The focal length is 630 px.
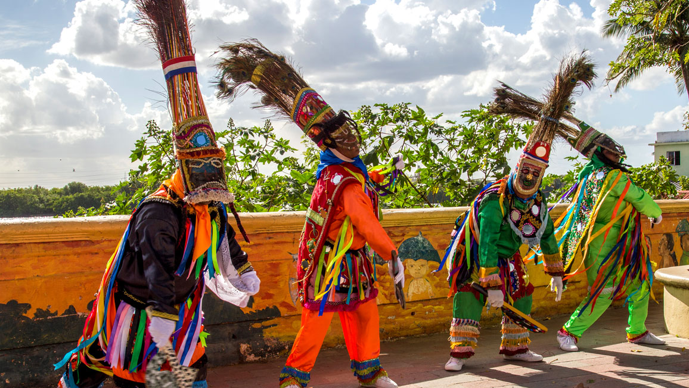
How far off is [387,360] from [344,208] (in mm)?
1729

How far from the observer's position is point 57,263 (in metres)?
4.57

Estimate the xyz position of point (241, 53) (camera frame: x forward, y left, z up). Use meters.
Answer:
(4.21, 0.68, 0.93)

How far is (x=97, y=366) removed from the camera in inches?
131

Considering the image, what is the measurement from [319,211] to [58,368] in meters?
1.81

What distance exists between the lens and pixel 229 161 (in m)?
6.88

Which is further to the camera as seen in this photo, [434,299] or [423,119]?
[423,119]

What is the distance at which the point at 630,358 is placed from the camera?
16.6ft

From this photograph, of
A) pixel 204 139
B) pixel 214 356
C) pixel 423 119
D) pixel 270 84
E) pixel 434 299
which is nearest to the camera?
pixel 204 139

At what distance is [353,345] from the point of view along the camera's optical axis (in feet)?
14.2

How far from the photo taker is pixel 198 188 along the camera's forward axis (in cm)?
329

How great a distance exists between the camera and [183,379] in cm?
307

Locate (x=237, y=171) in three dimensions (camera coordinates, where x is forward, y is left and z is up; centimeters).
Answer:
(710, 120, 25)

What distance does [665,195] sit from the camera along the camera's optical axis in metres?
9.92

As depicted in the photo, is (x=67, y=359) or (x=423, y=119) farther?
(x=423, y=119)

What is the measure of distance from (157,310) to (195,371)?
42 centimetres

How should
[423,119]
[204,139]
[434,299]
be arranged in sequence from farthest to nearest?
[423,119] → [434,299] → [204,139]

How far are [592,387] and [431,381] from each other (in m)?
1.12

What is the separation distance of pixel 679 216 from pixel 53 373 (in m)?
7.33

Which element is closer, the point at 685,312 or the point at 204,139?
the point at 204,139

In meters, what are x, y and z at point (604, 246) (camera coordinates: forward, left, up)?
(5.44, -2.30, -0.46)

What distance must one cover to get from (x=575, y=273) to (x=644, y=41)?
3.94 m

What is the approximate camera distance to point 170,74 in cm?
349
